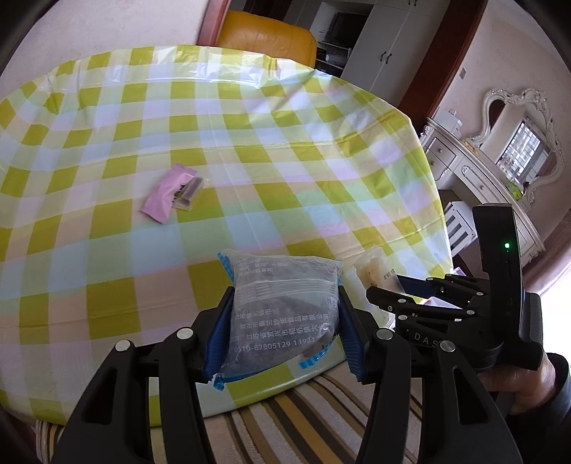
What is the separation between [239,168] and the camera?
32.2cm

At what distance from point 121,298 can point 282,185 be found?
0.863ft

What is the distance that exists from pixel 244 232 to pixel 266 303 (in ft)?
0.530

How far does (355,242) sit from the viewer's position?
298 millimetres

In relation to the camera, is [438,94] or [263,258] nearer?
[263,258]

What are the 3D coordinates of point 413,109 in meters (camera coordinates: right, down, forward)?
(0.932, -0.940, 1.218)

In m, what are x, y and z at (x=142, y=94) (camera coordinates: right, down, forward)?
(-0.302, -0.300, 0.314)

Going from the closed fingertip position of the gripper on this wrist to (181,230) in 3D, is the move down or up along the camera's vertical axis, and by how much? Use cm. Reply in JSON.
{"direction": "up", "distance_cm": 4.3}

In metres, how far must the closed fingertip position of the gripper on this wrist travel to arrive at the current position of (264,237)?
0.129

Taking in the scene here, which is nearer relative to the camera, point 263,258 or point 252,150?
point 263,258

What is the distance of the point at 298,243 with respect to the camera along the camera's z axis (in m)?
0.263

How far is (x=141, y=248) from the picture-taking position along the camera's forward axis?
192 mm

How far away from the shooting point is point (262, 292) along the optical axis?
0.100 m

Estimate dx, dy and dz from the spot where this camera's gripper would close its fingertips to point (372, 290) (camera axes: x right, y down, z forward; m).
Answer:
(0.083, 0.016, 0.068)

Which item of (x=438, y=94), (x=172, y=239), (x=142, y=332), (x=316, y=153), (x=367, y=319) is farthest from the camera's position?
(x=438, y=94)

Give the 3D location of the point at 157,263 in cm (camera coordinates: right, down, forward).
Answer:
(-12.6, 2.5, 18.9)

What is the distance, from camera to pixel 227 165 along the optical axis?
0.318 metres

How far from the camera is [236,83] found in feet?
1.408

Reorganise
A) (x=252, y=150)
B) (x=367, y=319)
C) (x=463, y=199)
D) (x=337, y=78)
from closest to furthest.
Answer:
1. (x=367, y=319)
2. (x=252, y=150)
3. (x=337, y=78)
4. (x=463, y=199)

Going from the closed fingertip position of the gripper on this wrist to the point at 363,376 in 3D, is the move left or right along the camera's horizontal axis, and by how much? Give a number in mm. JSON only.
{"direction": "right", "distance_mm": 27}

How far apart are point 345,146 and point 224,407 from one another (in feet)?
1.590

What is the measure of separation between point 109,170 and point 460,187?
6.155 ft

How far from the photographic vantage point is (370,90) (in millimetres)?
1608

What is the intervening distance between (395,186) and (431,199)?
0.268ft

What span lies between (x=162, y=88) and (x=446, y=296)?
592 millimetres

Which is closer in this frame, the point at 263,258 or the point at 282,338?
the point at 282,338

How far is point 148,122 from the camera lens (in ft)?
1.040
